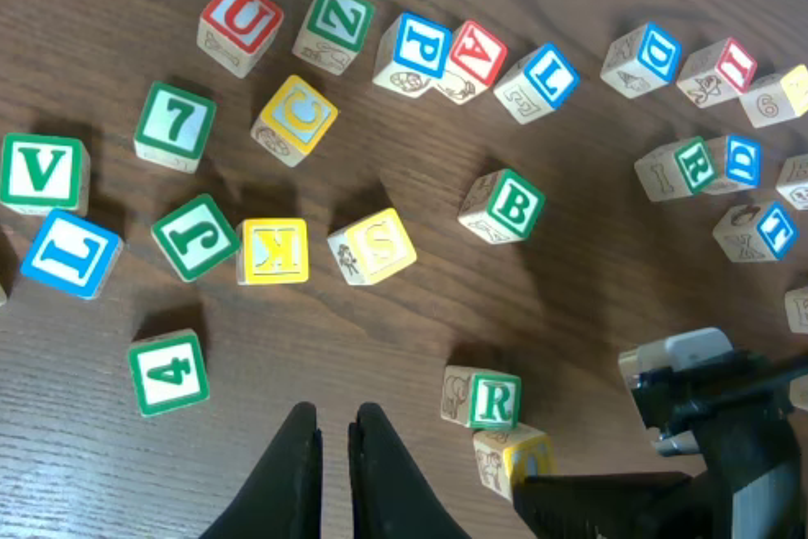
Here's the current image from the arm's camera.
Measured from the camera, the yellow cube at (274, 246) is 25 cm away.
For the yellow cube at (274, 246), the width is 3 cm.
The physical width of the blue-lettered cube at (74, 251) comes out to 3 cm.
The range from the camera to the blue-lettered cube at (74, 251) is 22 cm.
